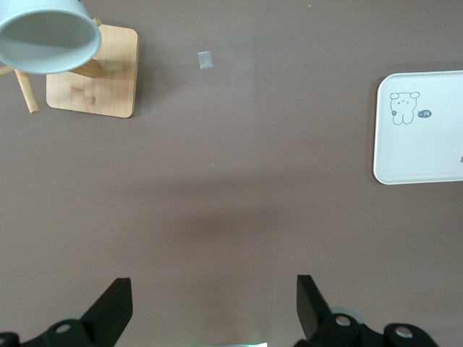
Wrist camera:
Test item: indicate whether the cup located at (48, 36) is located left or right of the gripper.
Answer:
left
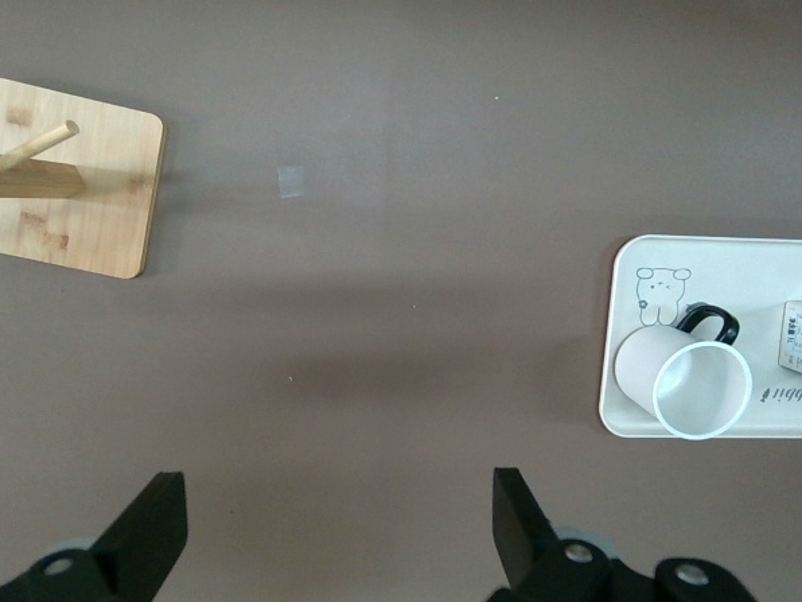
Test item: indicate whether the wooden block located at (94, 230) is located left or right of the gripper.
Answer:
left
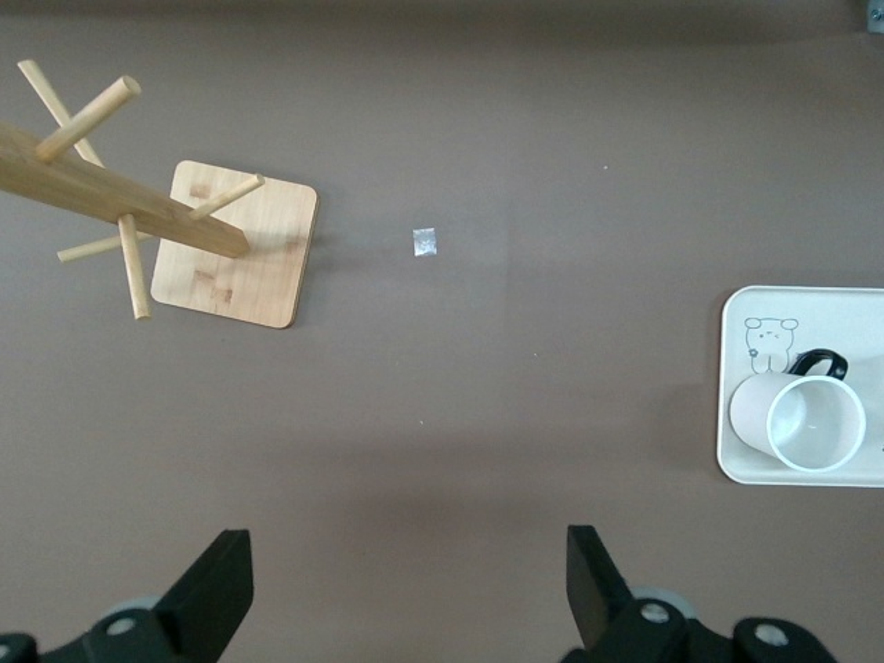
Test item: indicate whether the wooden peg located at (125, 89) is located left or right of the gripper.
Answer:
left
